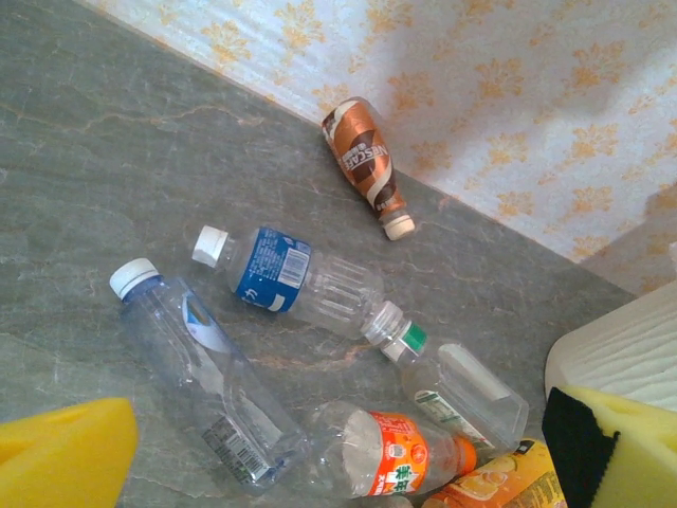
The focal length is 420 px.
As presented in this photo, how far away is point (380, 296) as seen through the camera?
35.5cm

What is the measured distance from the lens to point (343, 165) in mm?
485

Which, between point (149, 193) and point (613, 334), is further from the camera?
point (613, 334)

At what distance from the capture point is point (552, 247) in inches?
24.57

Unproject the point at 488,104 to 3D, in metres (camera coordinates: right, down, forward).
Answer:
(0.178, -0.173, 0.476)

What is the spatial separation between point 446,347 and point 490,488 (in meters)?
0.112

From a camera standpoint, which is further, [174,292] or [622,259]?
[622,259]

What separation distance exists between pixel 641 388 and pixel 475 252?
0.757 feet

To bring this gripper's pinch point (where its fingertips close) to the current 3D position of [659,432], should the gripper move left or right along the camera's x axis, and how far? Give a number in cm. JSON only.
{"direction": "right", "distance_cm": 5.3}

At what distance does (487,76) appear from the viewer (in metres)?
0.452

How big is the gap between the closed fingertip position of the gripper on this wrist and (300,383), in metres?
0.270

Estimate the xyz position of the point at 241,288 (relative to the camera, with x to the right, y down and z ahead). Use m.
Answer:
(-0.073, 0.026, 0.330)

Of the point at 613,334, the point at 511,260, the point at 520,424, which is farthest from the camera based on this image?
the point at 511,260

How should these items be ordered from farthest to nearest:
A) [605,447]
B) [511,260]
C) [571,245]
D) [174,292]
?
[571,245]
[511,260]
[174,292]
[605,447]

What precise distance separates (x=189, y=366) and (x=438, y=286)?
0.993 feet

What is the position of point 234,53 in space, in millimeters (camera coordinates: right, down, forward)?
(-117, -237, 487)

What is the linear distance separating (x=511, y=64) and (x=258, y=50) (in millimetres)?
280

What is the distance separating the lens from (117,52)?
0.448 meters

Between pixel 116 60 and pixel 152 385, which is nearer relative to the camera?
pixel 152 385

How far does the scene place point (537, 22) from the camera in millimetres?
403

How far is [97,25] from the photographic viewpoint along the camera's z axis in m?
0.454

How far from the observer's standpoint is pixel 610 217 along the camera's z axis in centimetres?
56.4

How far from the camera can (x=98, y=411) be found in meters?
0.083

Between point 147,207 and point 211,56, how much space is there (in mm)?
230

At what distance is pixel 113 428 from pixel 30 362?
0.250 metres

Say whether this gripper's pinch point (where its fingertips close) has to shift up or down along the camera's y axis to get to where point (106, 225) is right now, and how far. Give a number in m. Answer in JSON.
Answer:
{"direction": "up", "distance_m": 0.059}

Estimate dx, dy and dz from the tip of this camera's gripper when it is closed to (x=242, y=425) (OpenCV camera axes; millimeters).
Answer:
(-60, 75, 173)
